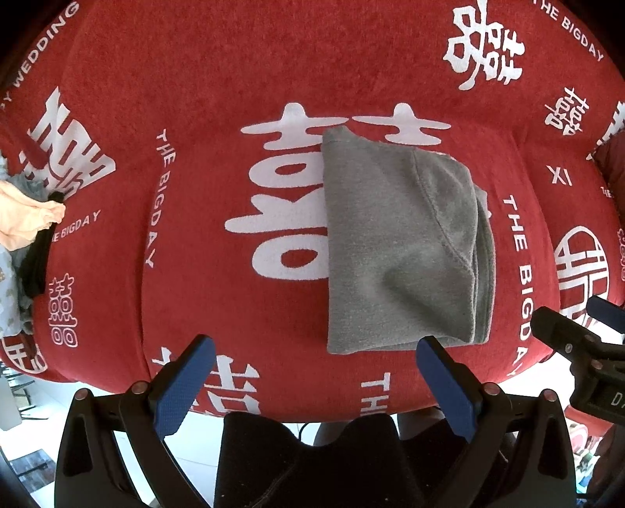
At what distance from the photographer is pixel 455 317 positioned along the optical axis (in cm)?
22.9

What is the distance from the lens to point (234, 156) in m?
0.37

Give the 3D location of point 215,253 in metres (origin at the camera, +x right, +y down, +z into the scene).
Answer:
(-0.145, -0.018, 0.334)

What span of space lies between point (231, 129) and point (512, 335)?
612 mm

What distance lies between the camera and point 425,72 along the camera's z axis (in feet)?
0.88

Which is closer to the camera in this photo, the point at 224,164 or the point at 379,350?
the point at 379,350

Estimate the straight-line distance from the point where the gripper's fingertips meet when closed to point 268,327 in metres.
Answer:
0.19

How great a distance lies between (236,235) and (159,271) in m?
0.16

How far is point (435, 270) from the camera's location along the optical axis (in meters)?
0.25

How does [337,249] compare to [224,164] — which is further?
[224,164]

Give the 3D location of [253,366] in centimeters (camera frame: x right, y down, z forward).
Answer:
(-8.4, 13.8, 30.3)

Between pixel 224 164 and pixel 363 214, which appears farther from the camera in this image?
pixel 224 164

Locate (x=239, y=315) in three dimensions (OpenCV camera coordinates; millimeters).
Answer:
(-102, 68, 313)

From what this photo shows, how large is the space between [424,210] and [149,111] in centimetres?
47.7

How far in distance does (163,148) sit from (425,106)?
52.5 cm

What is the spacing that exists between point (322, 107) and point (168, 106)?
10.84 inches

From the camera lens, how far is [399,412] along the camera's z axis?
308 millimetres

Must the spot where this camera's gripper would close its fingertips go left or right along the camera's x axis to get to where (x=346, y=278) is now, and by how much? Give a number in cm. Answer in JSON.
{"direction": "right", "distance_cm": 3.5}

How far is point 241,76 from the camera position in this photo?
0.899 ft

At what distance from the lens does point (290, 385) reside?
11.84 inches

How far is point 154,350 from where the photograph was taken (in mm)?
324

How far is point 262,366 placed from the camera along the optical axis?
0.30 metres

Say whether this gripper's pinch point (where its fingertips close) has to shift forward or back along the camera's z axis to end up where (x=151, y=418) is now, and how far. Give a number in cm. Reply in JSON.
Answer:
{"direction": "back", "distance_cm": 7.4}

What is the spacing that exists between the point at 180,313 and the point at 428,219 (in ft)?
1.22

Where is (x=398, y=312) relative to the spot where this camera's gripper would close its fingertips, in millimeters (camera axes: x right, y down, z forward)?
(94, 17, 123)
